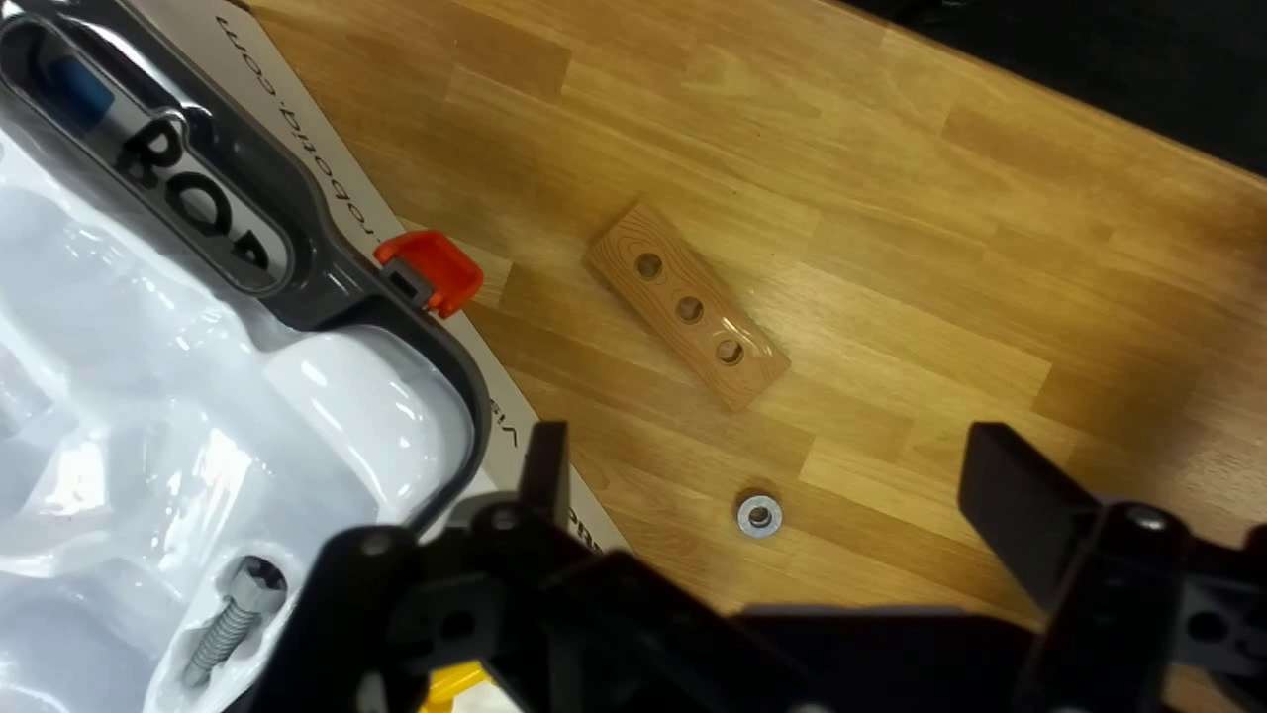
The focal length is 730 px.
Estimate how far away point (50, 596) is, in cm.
27.1
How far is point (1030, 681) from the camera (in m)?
0.07
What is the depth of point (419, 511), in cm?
23.4
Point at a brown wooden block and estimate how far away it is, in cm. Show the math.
Location: (639, 255)
Edges: (614, 227), (767, 385)
Span in pixels = sqrt((767 - 614)**2 + (385 - 227)**2) = 220 px
True span ~ 11.4 cm
Distance = focal length * true span / span in pixels = 730 * 11.4 / 220 = 37.8 cm
